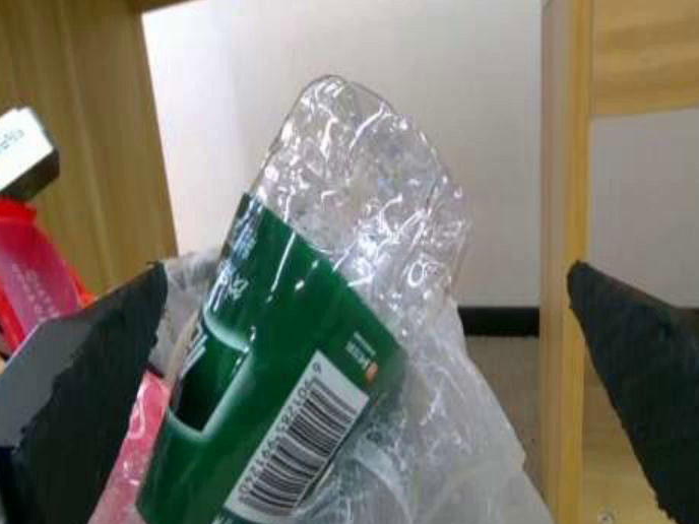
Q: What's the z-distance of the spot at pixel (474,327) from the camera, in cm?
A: 110.2 cm
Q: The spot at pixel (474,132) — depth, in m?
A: 1.021 m
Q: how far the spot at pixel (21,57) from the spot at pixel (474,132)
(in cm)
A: 79.2 cm
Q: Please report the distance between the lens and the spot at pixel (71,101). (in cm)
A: 73.3 cm
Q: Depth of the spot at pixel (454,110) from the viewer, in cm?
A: 102.5 cm
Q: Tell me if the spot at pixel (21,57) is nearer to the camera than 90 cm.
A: Yes
